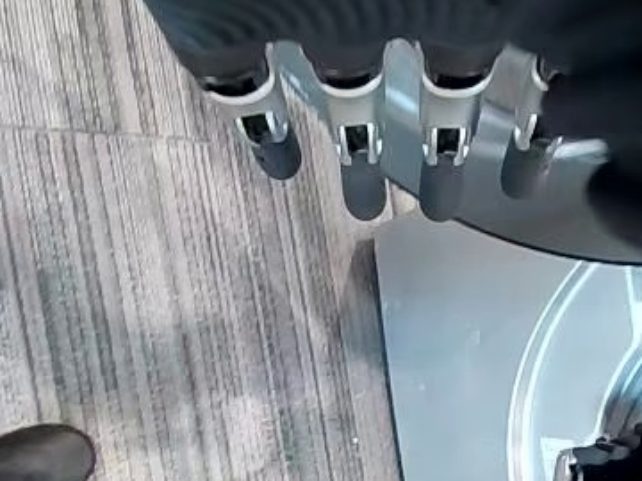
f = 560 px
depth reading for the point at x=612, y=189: 7.1 centimeters
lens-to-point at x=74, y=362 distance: 47.3 centimeters
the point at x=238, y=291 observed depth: 54.0 centimeters
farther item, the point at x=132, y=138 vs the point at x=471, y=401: The point at x=132, y=138
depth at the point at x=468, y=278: 45.9 centimeters
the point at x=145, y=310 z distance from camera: 50.2 centimeters
